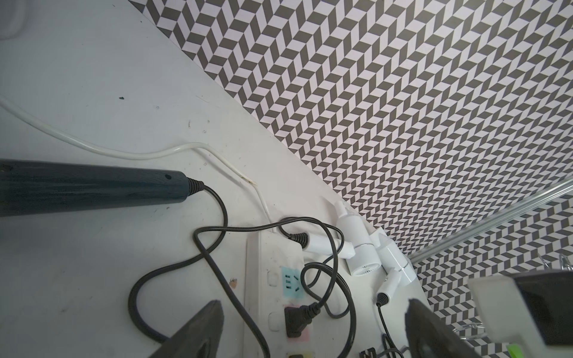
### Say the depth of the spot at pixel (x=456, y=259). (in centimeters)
about 86.1 centimeters

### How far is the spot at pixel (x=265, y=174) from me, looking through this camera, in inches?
about 16.0 inches

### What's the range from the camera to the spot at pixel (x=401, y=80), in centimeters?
about 47.5 centimeters

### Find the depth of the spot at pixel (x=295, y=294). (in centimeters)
about 25.3 centimeters

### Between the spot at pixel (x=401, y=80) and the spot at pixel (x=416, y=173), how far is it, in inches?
about 11.4 inches

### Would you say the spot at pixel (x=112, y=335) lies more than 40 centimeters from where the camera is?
no

